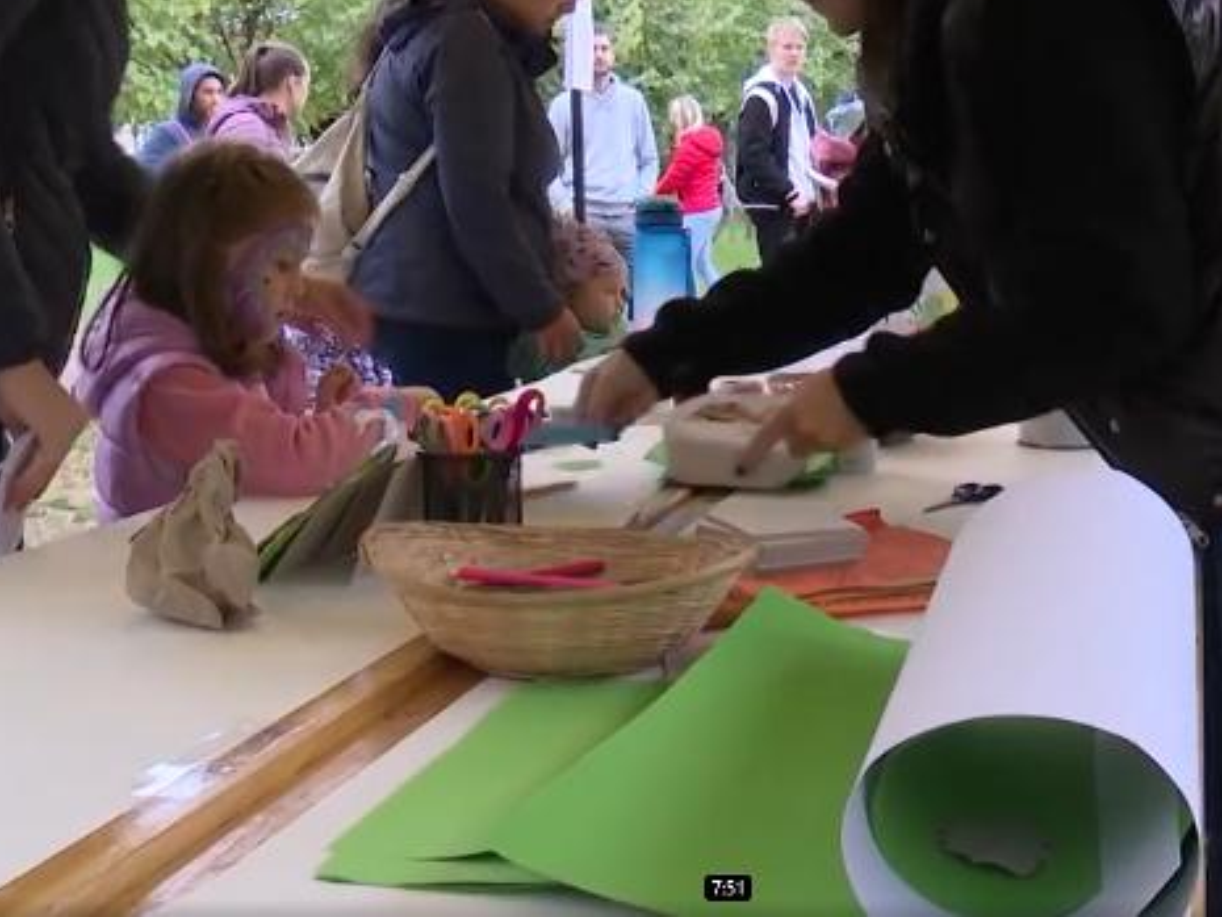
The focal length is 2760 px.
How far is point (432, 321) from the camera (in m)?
4.25
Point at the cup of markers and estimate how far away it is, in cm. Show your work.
Pixel: (474, 455)
Edge pixels: (448, 518), (503, 395)
Span in pixels = √((503 - 448)² + (518 - 395)²) = 135 px
Actual span ≈ 13.1 cm
Depth = focal length × actual span / span in pixels = 2760 × 13.1 / 135 = 267.8 cm
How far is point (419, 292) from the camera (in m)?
4.25
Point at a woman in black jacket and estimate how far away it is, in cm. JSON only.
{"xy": [479, 151], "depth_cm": 412.5}
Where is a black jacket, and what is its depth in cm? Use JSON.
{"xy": [1102, 219], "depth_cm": 229.7}
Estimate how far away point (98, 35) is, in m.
2.85
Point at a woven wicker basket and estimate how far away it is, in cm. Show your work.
Pixel: (553, 613)
Edge pixels: (369, 560), (721, 597)
Span in pixels = √((721 - 369)² + (597 - 560)²) = 354 px
Actual span ≈ 29.4 cm
Depth = focal length × actual span / span in pixels = 2760 × 29.4 / 354 = 229.2 cm
